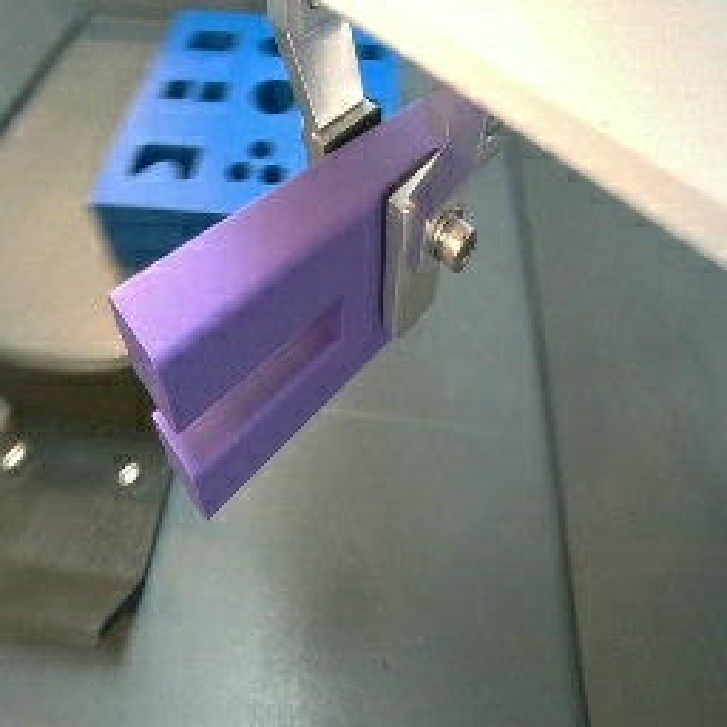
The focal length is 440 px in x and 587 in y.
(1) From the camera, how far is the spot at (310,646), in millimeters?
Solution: ~245 mm.
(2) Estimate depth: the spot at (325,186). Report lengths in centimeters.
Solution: ~11.1 cm.
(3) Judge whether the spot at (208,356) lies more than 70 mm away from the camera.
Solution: Yes.
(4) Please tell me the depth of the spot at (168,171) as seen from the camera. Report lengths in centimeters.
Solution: ~34.2 cm.
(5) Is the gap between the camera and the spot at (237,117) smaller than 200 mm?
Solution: No.
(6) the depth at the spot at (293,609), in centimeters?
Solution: ~25.4 cm.
